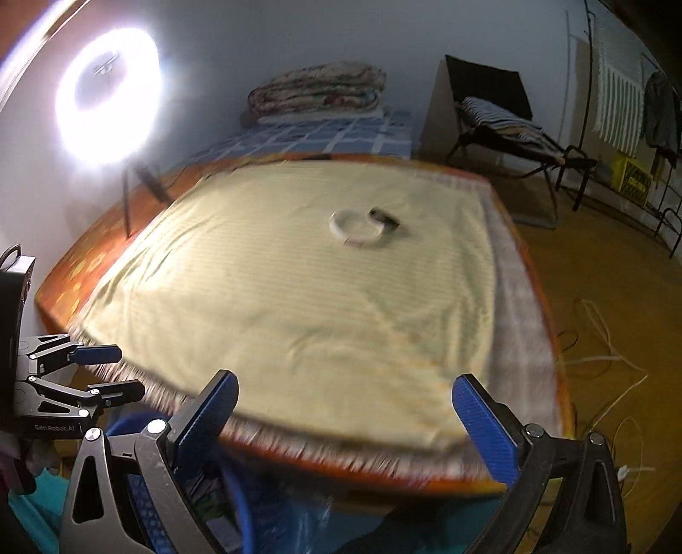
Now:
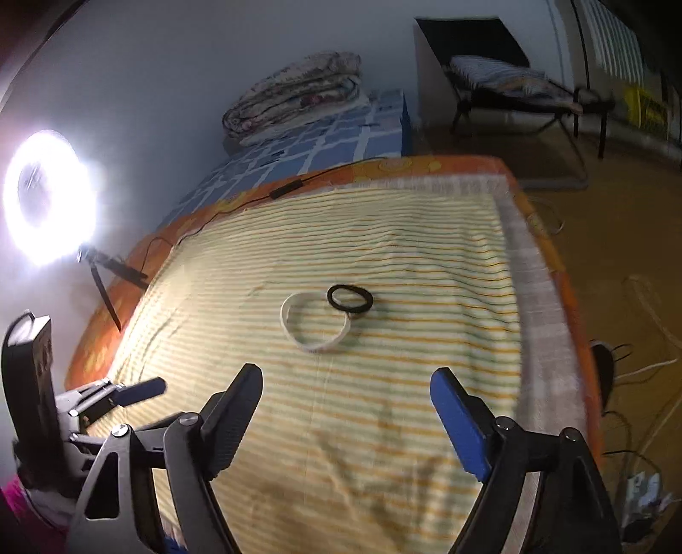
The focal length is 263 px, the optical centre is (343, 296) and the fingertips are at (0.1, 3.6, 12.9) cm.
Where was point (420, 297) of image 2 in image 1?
[429, 231]
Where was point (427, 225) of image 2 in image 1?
[432, 197]
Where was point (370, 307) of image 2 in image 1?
[396, 227]
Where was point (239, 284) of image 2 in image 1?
[282, 204]
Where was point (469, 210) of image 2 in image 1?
[462, 197]
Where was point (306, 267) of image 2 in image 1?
[345, 201]
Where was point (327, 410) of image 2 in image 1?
[366, 278]
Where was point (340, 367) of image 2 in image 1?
[376, 256]
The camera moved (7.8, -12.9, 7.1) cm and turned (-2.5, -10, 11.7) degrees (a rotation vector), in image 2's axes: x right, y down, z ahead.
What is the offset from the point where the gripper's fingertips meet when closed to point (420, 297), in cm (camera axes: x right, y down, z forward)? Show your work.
In image 1: (429, 231)
Lens distortion: too large to triangulate
Depth by eye ≈ 22.9 cm
Right of the camera ≈ 7.0 cm
Down from the camera ≈ 0.1 cm
Offset = (right, down, depth) - fingertips = (7.0, 0.1, 22.9) - (0.1, 3.6, 12.9) = (6.9, -3.5, 10.0) cm
Would closing now pinch that exact spot? no
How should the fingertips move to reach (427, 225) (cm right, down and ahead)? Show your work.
In image 1: (432, 197)
Lens distortion: too large to triangulate
Depth by eye ≈ 28.2 cm
Right of the camera ≈ 9.6 cm
Down from the camera ≈ -8.2 cm
Offset = (right, down, depth) - fingertips = (9.6, -8.2, 28.2) - (0.1, 3.6, 12.9) = (9.5, -11.8, 15.3) cm
Would closing now pinch that exact spot? no
